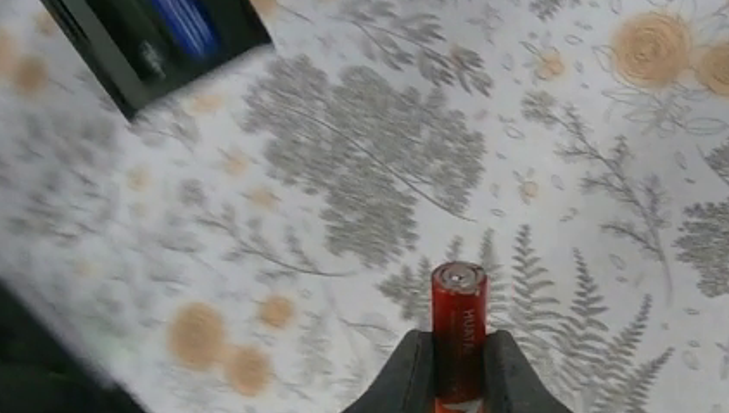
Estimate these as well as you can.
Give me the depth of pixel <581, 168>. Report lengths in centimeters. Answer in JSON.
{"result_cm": 37.7}
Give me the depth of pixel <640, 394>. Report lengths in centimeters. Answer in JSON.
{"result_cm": 35.0}
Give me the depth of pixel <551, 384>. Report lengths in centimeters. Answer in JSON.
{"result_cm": 36.8}
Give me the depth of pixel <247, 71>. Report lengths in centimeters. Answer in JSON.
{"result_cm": 46.7}
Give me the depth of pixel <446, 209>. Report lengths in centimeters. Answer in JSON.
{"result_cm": 40.4}
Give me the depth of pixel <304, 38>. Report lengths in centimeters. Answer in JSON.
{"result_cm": 45.4}
